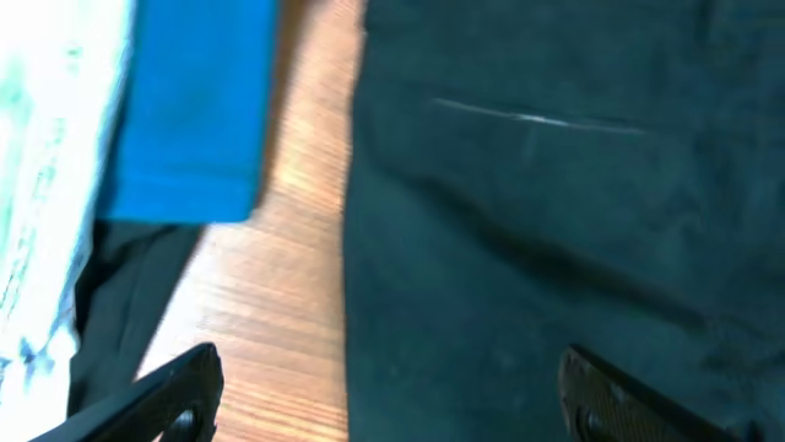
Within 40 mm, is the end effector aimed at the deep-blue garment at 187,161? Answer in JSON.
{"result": false}
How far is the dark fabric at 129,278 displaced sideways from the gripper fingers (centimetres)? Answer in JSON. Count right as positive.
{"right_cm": -13.1}
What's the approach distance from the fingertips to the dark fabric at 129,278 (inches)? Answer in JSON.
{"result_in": 3.7}
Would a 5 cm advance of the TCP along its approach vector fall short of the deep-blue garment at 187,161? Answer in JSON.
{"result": true}
